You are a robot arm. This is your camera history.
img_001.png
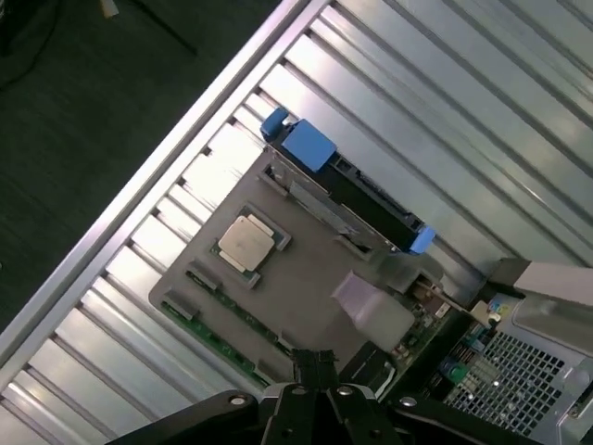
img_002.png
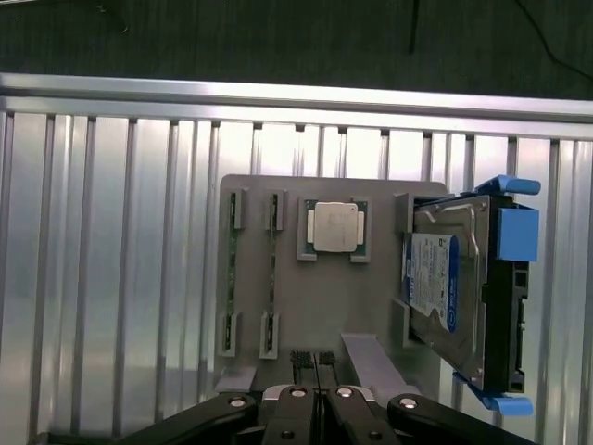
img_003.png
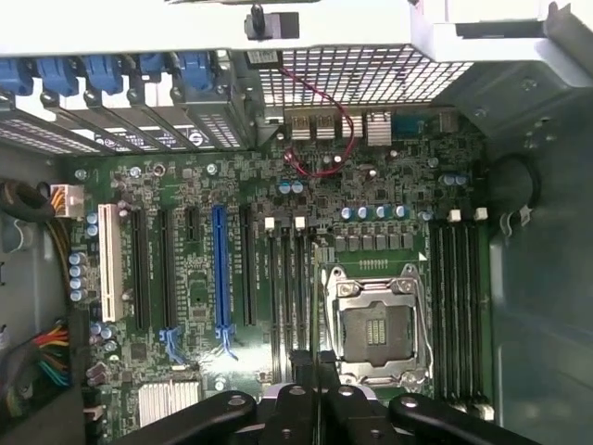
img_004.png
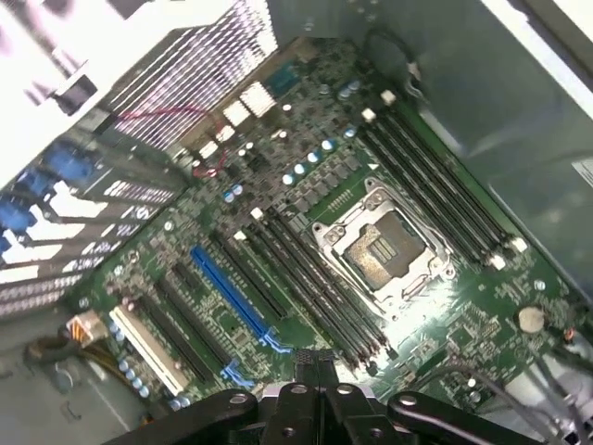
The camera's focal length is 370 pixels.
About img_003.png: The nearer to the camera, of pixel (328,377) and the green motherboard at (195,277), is pixel (328,377).
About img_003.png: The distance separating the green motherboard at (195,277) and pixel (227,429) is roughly 20 cm.
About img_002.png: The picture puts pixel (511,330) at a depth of 18 cm.
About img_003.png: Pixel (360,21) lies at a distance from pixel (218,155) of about 17 cm.
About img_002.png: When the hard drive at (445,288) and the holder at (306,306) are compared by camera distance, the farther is the holder.
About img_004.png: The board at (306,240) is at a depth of 29 cm.
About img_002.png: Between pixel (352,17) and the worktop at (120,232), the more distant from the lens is pixel (352,17).
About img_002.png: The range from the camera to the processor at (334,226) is 32 cm.
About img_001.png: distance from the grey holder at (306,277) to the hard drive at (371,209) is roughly 16 cm
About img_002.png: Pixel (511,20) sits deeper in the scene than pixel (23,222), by 86 cm.
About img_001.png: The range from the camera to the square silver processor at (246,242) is 34 cm.
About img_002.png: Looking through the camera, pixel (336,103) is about 34 cm away.
